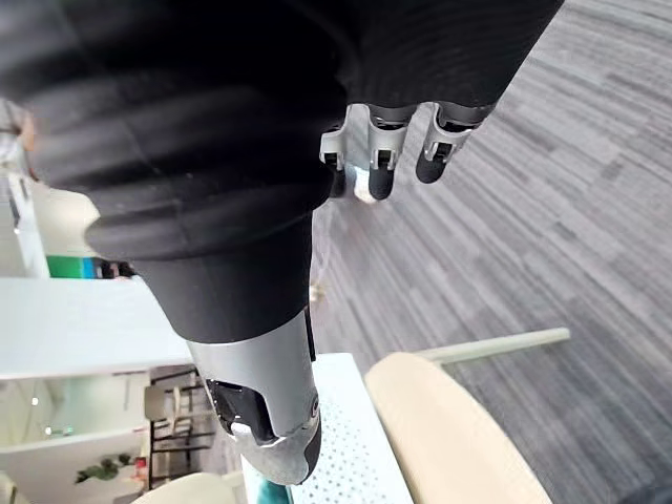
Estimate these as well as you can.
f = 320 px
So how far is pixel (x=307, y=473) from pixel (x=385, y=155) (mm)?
Around 144 millimeters.
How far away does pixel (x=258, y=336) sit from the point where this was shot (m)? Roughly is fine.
I'd estimate 0.06 meters.
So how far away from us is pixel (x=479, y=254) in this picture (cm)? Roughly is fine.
Its depth is about 79 centimeters.
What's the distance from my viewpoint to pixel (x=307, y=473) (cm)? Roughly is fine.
Close to 10 centimeters.
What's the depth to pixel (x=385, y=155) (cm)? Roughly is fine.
17 centimeters.
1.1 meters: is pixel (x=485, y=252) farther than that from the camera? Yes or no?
No.
